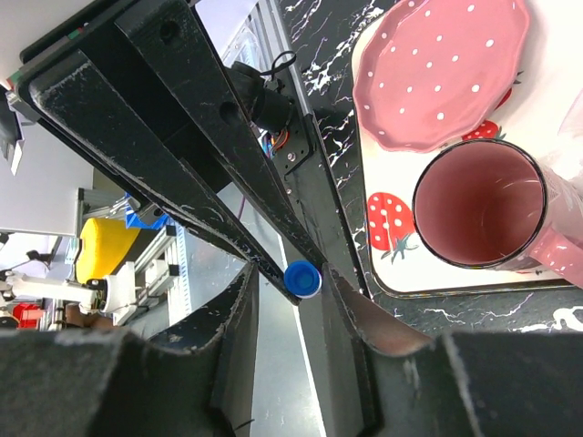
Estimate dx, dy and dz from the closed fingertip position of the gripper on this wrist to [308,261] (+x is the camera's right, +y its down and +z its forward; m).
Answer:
(0.007, -0.003, 0.002)

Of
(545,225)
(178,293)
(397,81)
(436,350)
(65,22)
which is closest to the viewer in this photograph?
(436,350)

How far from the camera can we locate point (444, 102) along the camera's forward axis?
1.227ft

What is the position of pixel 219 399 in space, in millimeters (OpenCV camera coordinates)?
(-14, 32, 64)

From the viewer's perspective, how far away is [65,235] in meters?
2.03

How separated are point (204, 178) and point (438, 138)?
28.9cm

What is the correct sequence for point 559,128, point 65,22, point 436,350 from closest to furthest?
point 436,350, point 65,22, point 559,128

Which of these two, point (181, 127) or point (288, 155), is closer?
point (181, 127)

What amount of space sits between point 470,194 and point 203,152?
0.771ft

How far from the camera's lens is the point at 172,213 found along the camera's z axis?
0.513 feet

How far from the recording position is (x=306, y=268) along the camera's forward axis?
14.1 cm

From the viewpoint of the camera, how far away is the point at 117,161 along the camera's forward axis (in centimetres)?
12.5

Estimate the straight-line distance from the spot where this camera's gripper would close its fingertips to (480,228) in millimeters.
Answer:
247

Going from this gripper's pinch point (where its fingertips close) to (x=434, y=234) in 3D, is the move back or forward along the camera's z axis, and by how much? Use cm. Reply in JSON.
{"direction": "forward", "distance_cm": 11.0}

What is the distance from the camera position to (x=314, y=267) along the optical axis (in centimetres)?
14.9

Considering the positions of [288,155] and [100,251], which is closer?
[288,155]

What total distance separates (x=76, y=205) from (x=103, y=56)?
235.6cm

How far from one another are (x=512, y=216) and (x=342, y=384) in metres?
0.30

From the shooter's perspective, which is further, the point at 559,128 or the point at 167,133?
the point at 559,128

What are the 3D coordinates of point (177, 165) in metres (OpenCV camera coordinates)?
(-0.044, -0.021, 0.132)

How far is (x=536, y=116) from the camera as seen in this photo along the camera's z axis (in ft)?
1.03

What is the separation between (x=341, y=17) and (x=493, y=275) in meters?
0.43

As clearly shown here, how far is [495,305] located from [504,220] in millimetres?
78

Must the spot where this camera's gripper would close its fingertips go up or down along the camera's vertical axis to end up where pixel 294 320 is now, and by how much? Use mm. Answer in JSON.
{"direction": "down", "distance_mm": 124}

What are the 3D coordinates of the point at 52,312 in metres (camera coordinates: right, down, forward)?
(-1.469, 0.547, 2.135)

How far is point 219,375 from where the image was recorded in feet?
0.21

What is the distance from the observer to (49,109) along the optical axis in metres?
0.11
